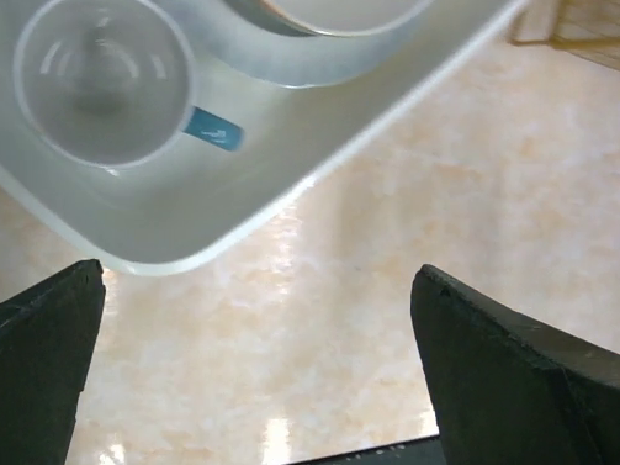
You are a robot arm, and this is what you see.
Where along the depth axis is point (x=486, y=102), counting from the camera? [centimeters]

about 45.3 cm

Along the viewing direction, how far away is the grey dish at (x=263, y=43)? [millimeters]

about 324 mm

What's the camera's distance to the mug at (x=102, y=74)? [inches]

about 12.7 in

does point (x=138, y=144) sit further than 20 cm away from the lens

yes

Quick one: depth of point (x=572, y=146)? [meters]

about 0.504 m

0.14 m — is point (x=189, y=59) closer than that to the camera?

no

